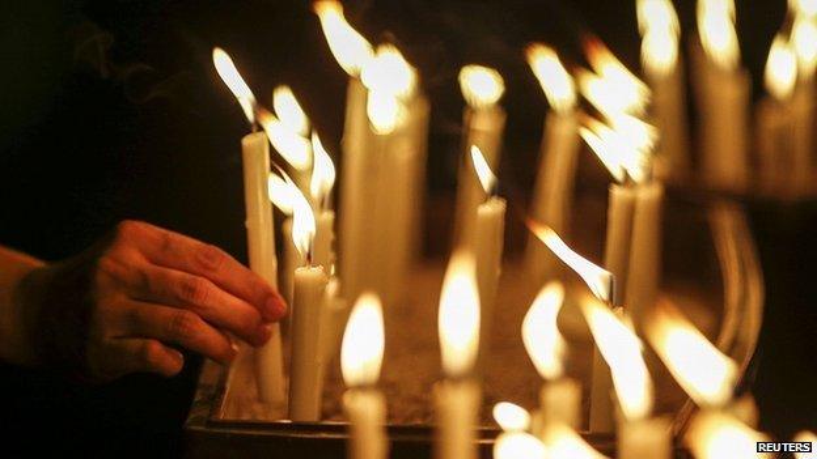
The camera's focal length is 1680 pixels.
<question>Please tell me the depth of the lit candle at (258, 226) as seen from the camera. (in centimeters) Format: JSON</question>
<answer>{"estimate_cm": 109.6}</answer>
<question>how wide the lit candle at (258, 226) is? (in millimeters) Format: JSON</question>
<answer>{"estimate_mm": 16}</answer>
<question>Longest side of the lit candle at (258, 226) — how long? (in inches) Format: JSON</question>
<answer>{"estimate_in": 9.1}</answer>
